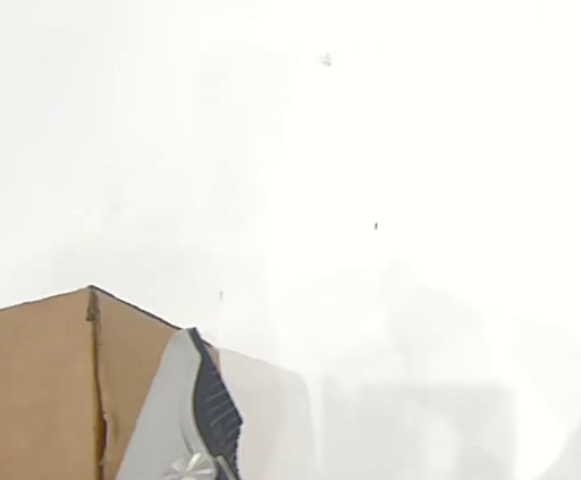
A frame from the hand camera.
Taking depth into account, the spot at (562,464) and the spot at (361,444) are 8.2cm apart.
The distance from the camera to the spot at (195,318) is 26.8cm.
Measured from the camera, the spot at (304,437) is 22.7cm away.
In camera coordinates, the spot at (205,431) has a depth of 9.9cm.
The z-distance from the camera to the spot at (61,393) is 17.5cm.
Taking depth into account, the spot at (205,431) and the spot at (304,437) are 13.8cm apart.
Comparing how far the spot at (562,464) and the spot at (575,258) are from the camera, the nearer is the spot at (562,464).
